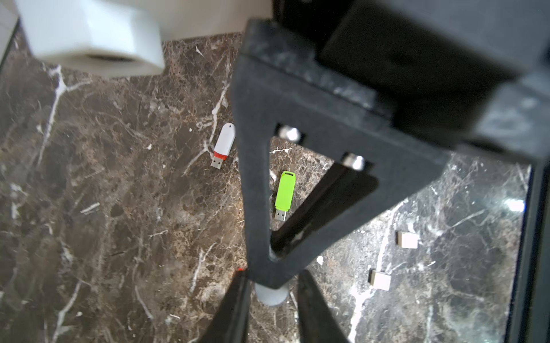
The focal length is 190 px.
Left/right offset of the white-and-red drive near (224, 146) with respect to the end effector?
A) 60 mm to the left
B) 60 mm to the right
A
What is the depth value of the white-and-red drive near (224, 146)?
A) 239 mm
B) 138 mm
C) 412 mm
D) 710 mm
A
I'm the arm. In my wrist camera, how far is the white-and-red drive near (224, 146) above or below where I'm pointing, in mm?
7 mm up
